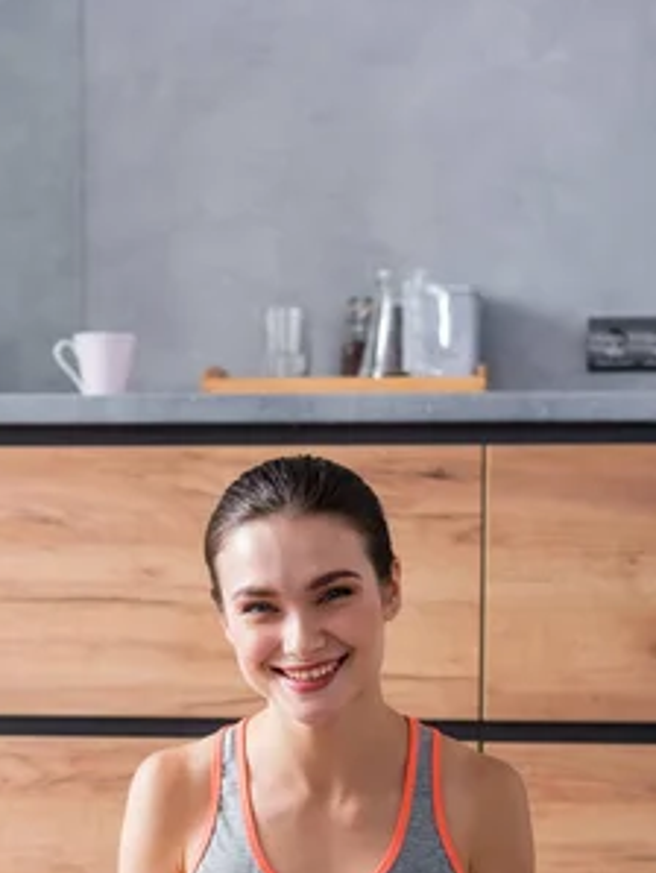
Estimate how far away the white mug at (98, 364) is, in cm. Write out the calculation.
Endpoints: (52, 356), (134, 356)
Real size: about 12.1 cm
Size in pixels = 134 - 52 = 82 px
Focal length: about 2430 px
Depth = focal length * real size / size in pixels = 2430 * 12.1 / 82 = 358.6 cm
